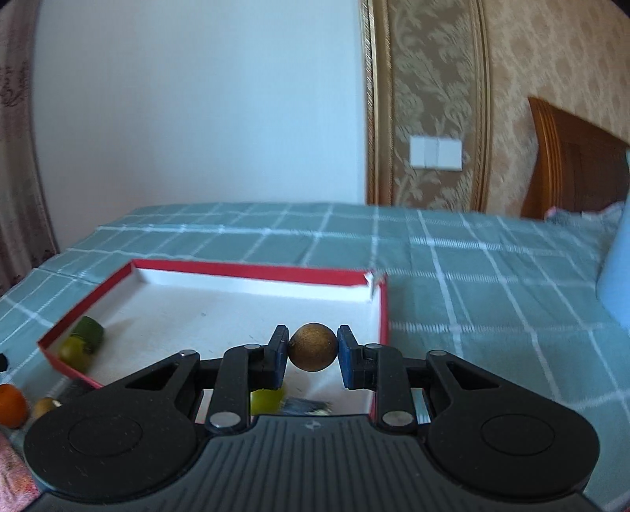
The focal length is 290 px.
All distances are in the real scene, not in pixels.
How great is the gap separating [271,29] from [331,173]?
49.6 cm

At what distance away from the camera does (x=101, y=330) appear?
0.790 feet

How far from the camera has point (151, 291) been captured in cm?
33.4

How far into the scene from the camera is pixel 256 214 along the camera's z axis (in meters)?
0.590

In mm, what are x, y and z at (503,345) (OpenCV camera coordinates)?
(182, 79, 230)

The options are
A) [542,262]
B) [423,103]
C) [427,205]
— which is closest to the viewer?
[542,262]

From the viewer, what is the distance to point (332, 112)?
0.787 m

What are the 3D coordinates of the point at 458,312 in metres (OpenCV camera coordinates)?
(0.155, 0.053, 0.282)

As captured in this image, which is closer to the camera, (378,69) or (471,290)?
(471,290)

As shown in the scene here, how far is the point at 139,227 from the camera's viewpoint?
1.852 ft

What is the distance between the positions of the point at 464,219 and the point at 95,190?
3.690ft

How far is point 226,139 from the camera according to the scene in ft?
2.626

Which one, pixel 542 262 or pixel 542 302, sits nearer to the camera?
pixel 542 302

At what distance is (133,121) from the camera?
739mm

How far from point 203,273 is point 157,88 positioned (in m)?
0.755

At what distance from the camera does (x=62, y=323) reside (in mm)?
227

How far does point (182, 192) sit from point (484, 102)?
996mm
